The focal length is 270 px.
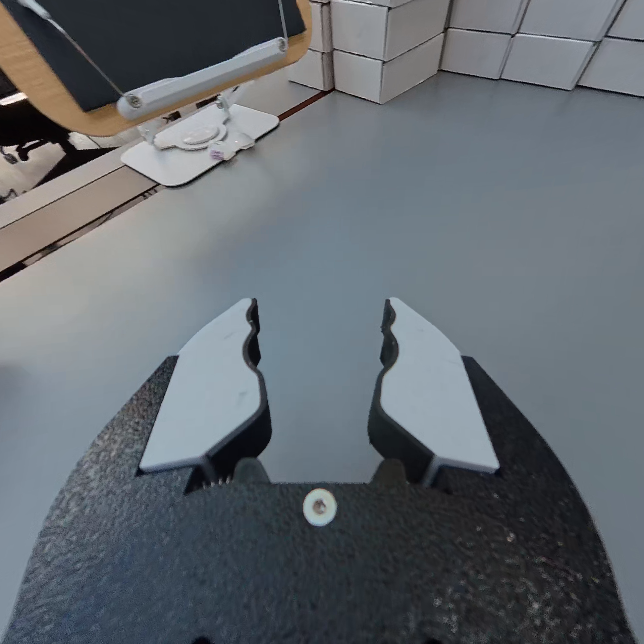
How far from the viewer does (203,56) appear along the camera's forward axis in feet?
0.98

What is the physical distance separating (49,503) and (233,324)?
214 millimetres

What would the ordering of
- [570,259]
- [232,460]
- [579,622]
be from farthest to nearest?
[570,259]
[232,460]
[579,622]

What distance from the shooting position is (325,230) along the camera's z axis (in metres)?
0.30

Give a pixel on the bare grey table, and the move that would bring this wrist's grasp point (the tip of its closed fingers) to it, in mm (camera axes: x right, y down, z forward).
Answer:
(383, 209), offset (72, -120, 171)

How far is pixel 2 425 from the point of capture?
21.8cm

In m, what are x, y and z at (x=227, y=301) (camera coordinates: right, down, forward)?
(-0.092, -0.020, 0.264)

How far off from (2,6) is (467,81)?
0.59 metres

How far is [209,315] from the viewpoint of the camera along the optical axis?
0.26m

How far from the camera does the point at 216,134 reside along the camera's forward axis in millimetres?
426

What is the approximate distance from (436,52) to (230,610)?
2.260 feet

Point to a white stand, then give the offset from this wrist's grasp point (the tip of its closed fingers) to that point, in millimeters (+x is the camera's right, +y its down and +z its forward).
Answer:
[198, 146], offset (-188, -258, 270)

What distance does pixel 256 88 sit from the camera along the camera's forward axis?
532 mm

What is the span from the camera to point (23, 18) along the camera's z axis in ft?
0.75

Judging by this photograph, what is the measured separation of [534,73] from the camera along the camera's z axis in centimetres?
42.6

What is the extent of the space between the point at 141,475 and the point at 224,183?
0.40 m

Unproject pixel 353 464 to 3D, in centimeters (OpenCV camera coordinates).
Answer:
(2.1, 9.6, 18.1)

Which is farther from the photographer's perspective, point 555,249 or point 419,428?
point 555,249

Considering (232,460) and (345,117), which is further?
(345,117)
